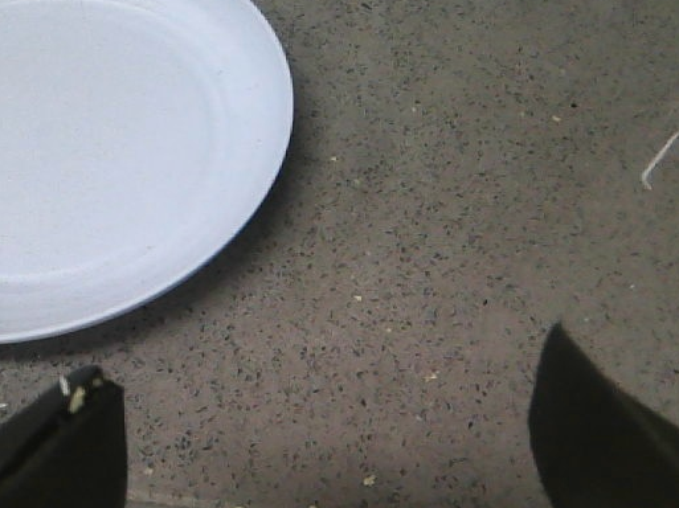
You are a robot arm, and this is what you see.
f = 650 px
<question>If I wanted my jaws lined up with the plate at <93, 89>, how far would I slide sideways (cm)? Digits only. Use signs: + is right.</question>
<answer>-11.1</answer>
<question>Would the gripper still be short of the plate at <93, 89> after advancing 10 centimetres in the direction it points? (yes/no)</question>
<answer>yes</answer>
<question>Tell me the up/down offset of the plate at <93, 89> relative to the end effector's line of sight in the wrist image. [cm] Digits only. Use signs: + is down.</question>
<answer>-2.2</answer>
